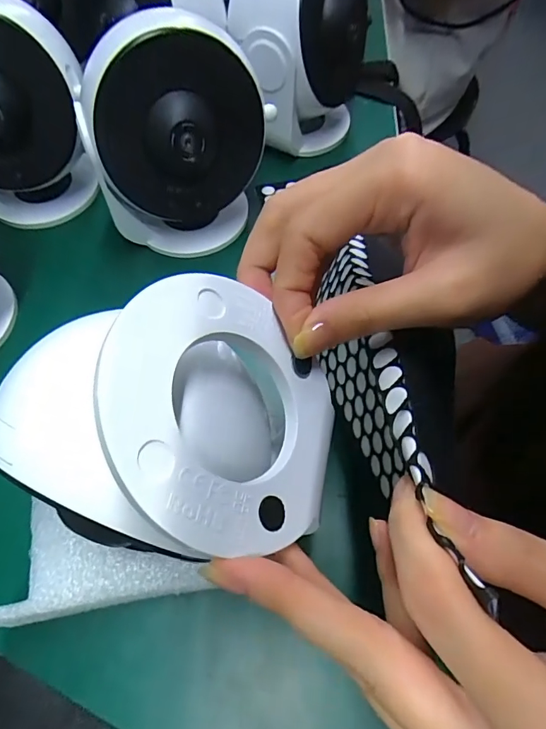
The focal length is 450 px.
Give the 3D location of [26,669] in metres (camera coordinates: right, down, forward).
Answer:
(-0.116, 0.143, 0.199)

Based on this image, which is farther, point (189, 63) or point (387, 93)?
point (387, 93)

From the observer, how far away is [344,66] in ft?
1.13

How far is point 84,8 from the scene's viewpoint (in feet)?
1.09

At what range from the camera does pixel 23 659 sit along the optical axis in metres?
0.20

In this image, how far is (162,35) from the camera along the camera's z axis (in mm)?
230

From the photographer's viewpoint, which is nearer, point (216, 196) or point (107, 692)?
point (107, 692)

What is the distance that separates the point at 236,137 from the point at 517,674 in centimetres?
27.2

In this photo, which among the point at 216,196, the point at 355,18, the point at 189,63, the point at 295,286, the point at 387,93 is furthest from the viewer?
the point at 387,93

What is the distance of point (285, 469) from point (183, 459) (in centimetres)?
3.6

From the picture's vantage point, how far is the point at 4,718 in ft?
0.61

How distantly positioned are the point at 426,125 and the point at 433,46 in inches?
5.00

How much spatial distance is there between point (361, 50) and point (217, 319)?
309mm

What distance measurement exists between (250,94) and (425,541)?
0.25 metres

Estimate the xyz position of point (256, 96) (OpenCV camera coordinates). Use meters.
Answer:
(-0.010, -0.153, 0.263)

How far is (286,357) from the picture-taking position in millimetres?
156

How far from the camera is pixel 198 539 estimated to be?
0.11 meters

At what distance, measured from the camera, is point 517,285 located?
0.484ft

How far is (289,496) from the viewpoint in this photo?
136 millimetres

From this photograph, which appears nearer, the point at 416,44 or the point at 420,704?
the point at 420,704

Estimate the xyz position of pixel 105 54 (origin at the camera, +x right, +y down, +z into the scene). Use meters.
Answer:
(-0.094, -0.173, 0.253)

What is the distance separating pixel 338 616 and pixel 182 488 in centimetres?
5.0

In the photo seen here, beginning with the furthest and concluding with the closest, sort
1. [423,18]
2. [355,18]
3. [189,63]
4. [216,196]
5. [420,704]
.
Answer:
[423,18], [355,18], [216,196], [189,63], [420,704]
